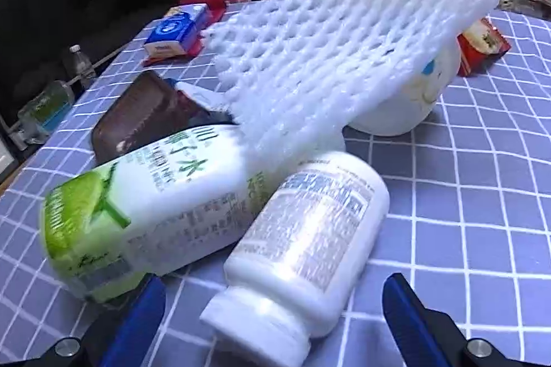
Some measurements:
Does the white pill bottle measure less than 90 mm from side to side?
Yes.
depth of the red packet
(in mm) No need to be exact.
234 mm.
Given the white pill bottle and the white cup, return the one closer to the camera.
The white pill bottle.
How much is the distance from the white pill bottle at column 305, row 255 to the white cup at column 405, row 99, in mm? No need to be exact.
105 mm.
